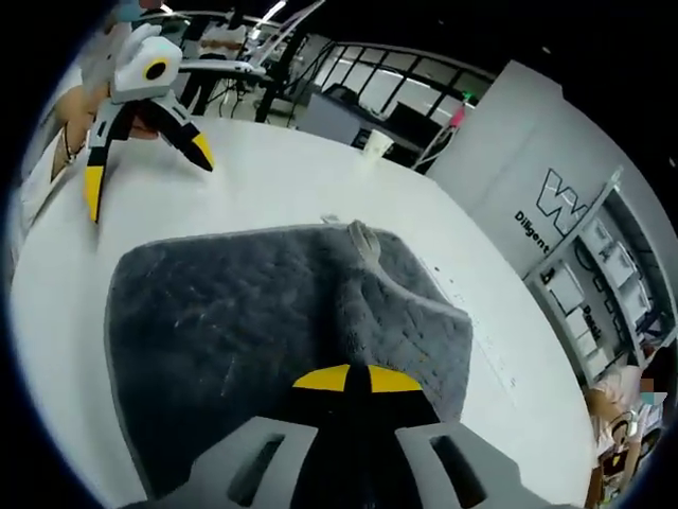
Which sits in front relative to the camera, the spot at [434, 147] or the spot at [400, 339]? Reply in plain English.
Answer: It's the spot at [400, 339].
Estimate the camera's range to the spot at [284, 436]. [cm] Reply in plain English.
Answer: It's 5.1 centimetres away.
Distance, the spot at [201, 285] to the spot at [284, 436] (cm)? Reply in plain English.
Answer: I'd say 12.6 centimetres.
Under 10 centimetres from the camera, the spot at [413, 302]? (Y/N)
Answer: N.
